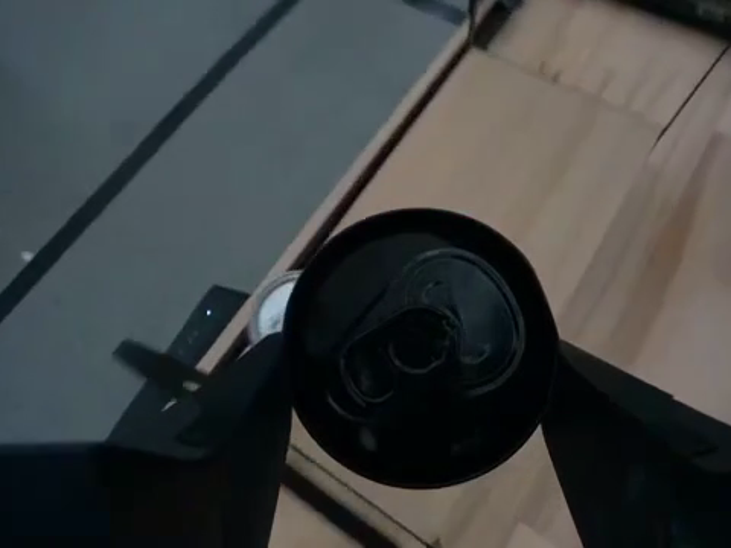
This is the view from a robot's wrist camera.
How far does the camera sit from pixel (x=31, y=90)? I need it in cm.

approximately 178.3 cm

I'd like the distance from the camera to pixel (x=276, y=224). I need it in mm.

approximately 1487 mm

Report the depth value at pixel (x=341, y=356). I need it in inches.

approximately 3.6 in

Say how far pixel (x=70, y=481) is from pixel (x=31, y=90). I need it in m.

approximately 2.206 m

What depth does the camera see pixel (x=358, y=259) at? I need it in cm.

approximately 9.6 cm

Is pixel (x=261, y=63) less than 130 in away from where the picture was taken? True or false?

true

